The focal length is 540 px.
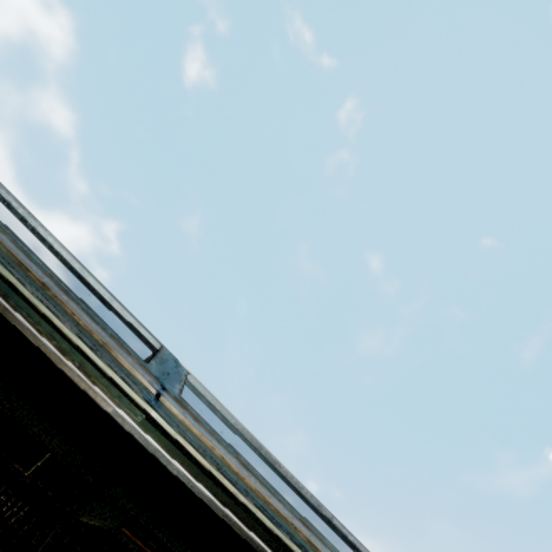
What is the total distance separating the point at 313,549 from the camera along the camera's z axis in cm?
196

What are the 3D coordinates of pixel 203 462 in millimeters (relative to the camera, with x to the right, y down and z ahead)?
(-218, 566, 1557)

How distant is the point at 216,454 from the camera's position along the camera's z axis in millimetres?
1946

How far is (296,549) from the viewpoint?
159cm

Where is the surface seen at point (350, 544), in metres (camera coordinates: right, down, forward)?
(0.45, 1.62, 2.99)

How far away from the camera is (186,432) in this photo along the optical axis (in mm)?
1861

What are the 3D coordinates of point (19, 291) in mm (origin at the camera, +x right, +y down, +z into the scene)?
(-691, 57, 1518)

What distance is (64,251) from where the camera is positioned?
275cm

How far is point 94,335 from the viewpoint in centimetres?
192

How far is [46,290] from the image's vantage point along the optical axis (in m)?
1.89

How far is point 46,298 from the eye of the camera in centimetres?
181

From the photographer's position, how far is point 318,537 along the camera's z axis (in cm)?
218

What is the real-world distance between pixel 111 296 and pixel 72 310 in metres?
0.82
